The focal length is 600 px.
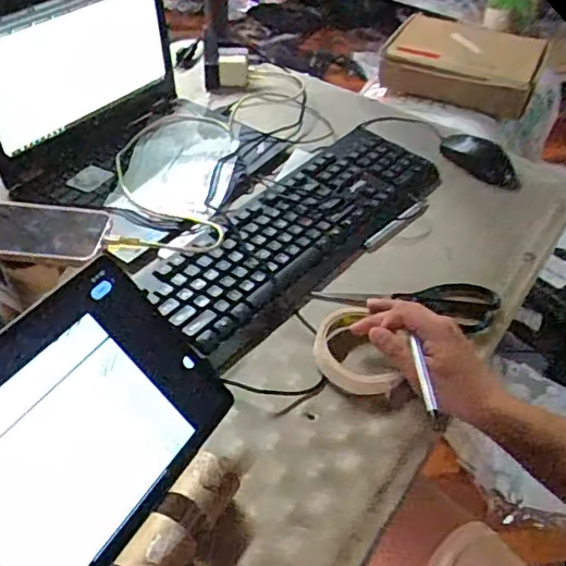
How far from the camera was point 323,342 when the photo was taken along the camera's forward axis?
0.582 meters

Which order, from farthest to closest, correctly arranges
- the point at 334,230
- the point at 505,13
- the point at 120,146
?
the point at 505,13
the point at 120,146
the point at 334,230

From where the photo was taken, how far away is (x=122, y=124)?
2.854 feet

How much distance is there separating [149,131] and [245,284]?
1.159 ft

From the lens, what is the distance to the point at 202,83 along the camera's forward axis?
3.247 feet

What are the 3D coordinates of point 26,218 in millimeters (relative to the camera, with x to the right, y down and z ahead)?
(-238, -60, 559)

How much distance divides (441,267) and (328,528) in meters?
0.344

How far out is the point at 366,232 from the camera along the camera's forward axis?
0.722 m

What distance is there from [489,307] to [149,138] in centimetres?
51.0

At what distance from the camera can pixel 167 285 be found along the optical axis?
2.062 ft

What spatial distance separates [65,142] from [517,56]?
2.692ft

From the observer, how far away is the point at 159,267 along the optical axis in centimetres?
64.8

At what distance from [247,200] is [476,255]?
284 mm

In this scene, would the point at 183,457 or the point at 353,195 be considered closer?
the point at 183,457

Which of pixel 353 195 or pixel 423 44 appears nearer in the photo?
pixel 353 195

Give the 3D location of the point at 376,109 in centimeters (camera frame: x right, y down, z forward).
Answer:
(14.7, -27.4, 95.3)

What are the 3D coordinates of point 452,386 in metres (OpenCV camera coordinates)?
(0.144, 0.089, 0.514)

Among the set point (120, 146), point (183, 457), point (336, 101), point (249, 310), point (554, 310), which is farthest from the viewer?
point (554, 310)

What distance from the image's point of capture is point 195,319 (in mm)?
598

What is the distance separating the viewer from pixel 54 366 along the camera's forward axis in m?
0.446

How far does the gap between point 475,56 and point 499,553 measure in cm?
85.5

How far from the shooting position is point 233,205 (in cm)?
75.1

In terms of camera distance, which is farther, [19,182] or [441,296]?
[19,182]
